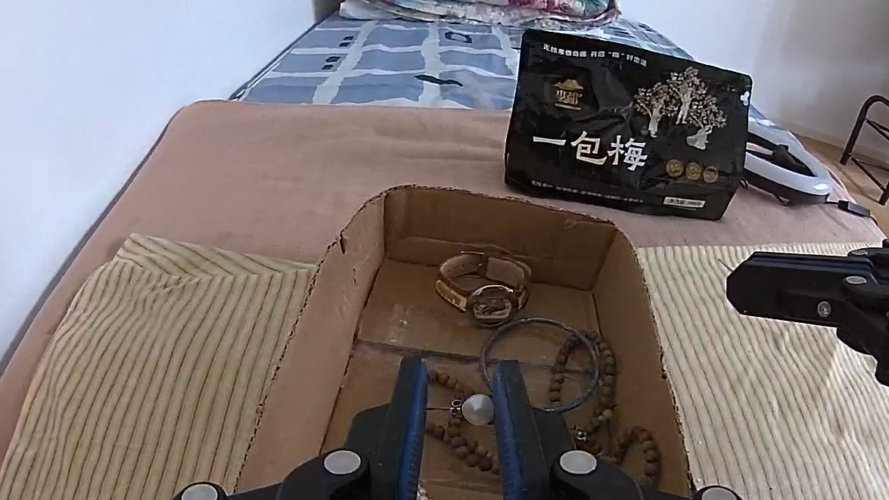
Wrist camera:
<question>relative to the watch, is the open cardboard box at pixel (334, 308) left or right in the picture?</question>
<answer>left</answer>
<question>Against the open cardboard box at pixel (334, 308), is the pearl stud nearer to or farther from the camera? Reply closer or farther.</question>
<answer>closer</answer>
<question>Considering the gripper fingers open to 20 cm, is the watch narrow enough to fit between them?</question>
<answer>yes</answer>
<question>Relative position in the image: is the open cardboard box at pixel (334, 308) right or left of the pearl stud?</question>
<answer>left</answer>
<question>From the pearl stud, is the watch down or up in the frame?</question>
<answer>up</answer>
